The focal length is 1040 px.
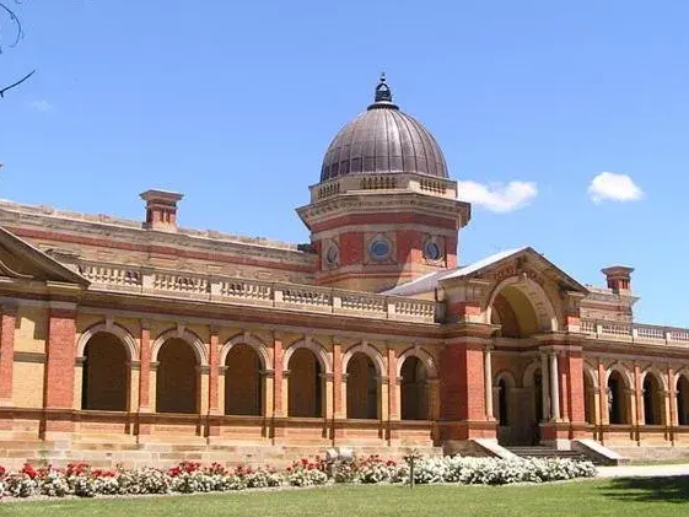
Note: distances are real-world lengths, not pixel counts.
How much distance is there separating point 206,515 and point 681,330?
35070mm

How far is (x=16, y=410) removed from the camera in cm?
2981

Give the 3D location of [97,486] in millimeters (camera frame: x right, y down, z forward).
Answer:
(-6032, 5578, 25717)

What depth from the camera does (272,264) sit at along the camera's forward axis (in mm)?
48359

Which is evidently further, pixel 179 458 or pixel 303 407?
pixel 303 407

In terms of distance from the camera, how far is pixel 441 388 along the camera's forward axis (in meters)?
40.3

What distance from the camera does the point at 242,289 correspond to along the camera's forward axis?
3585cm

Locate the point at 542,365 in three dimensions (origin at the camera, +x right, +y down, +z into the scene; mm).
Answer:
(8215, 4434, 43312)

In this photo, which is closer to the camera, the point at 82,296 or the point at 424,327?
the point at 82,296

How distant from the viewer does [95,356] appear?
1396 inches

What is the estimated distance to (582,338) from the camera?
43.5 meters

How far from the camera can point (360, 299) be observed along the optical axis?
1530 inches

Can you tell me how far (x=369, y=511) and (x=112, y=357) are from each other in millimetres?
17165

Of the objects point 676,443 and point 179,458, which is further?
point 676,443

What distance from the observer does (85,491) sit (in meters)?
25.6

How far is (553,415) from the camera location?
139 feet

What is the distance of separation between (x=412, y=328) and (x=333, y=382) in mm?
3963

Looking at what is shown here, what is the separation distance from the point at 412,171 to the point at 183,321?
17.3 metres

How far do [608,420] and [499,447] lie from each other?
9.24m

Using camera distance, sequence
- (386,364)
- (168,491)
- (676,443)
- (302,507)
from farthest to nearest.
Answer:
(676,443) → (386,364) → (168,491) → (302,507)

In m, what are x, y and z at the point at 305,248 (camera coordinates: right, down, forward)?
(-1.87, -0.47, 49.76)

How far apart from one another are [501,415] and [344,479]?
1540 centimetres

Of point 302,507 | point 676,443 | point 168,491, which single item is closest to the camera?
point 302,507
